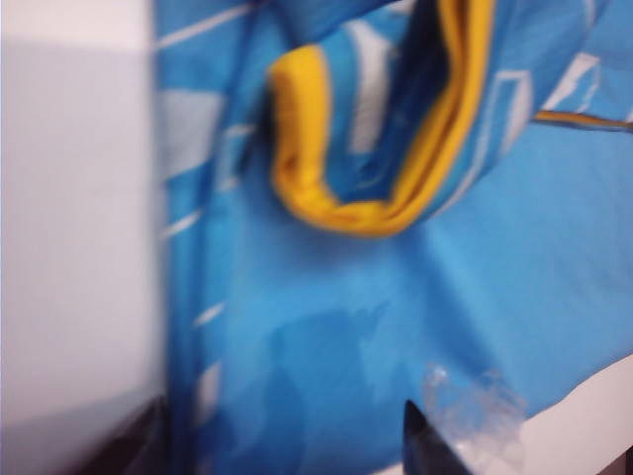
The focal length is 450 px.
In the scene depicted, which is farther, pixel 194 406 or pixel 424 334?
pixel 424 334

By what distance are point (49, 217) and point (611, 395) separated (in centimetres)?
29.0

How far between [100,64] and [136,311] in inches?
2.07

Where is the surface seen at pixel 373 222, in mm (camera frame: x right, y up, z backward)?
(12, 4, -113)

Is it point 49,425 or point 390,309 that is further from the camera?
point 390,309

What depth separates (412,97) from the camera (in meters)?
0.13

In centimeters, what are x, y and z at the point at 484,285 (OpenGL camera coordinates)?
(6.1, -1.8, -17.2)

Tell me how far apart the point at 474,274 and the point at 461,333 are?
0.074 feet

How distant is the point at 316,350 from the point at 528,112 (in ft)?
0.31

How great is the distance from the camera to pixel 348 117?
0.373 feet

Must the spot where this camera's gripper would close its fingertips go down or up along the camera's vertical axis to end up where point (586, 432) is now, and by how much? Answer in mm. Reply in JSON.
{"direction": "down", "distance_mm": 66}

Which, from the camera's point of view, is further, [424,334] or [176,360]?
[424,334]

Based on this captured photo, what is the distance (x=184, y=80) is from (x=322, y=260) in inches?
2.31

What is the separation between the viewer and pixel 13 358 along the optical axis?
88 millimetres

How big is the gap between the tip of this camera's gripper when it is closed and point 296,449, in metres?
0.04

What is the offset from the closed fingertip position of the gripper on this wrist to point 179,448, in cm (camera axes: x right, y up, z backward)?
(-2.5, -1.2, -1.3)

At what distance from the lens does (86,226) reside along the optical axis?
0.308 ft

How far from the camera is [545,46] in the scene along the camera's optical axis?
0.13m

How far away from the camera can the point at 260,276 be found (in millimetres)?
119

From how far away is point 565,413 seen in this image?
0.733ft

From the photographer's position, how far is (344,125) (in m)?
0.11

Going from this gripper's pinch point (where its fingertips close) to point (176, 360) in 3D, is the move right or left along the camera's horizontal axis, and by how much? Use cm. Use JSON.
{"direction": "left", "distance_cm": 2.6}

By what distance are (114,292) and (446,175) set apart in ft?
0.27

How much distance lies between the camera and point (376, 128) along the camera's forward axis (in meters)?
0.12

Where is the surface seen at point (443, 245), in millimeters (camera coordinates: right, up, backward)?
(41, -3, -157)
